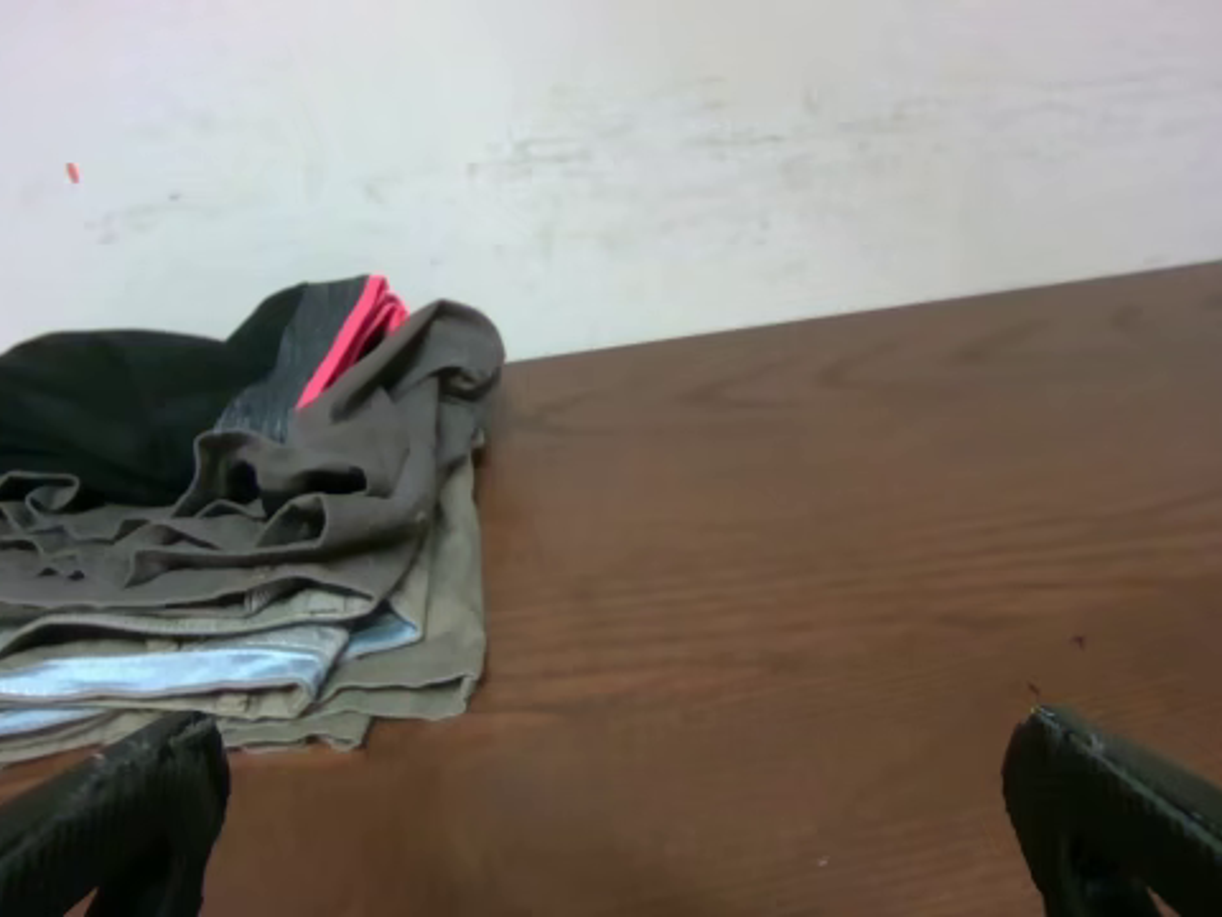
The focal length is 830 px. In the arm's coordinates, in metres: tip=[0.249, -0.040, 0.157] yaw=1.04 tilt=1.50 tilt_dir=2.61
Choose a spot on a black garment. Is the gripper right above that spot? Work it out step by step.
Black garment: at (90, 406)
Going straight down, the gripper lands: below the picture
Error right in the picture ≈ -0.261 m
Error up in the picture ≈ 0.291 m
Picture right, in the arm's axes = (cos(yaw), sin(yaw)) = (cos(1.04), sin(1.04)) = (0.506, 0.862)
Picture up, in the arm's axes = (-sin(yaw), cos(yaw)) = (-0.862, 0.506)
Move = error right · picture right + error up · picture up = -0.261 · (0.506, 0.862) + 0.291 · (-0.862, 0.506) = (-0.383, -0.078) m
New position = tip + move = (0.249, -0.040) + (-0.383, -0.078) = (-0.134, -0.118) m
Distance to move = √((-0.383)² + (-0.078)²) = 0.391 m
Lined up (within 0.02 m)? 0.391 ≥ 0.02, so no
